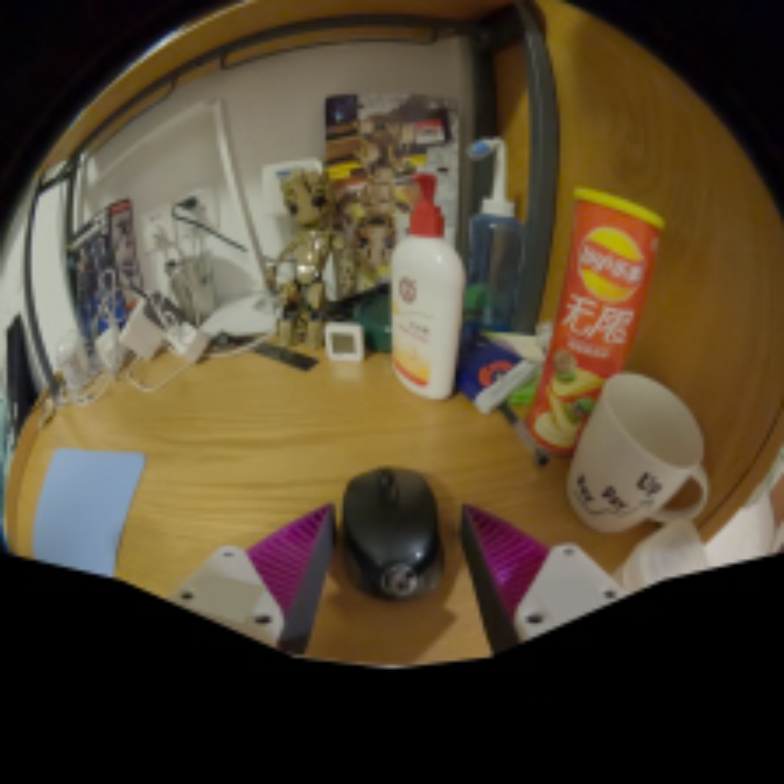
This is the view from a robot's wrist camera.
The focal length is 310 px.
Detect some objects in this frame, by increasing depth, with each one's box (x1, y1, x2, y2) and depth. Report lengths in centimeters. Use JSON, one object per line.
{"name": "red chip canister", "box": [525, 189, 665, 455], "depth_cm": 12.9}
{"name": "black computer mouse", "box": [343, 469, 444, 598], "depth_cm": 16.1}
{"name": "white pump bottle", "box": [392, 175, 466, 399], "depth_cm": 22.4}
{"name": "white cable", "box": [147, 294, 178, 336], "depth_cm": 33.0}
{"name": "white power adapter", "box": [164, 322, 210, 364], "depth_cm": 34.5}
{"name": "white power adapter", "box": [119, 301, 164, 360], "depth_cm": 35.0}
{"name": "gold robot figurine", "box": [266, 168, 350, 350], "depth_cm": 38.6}

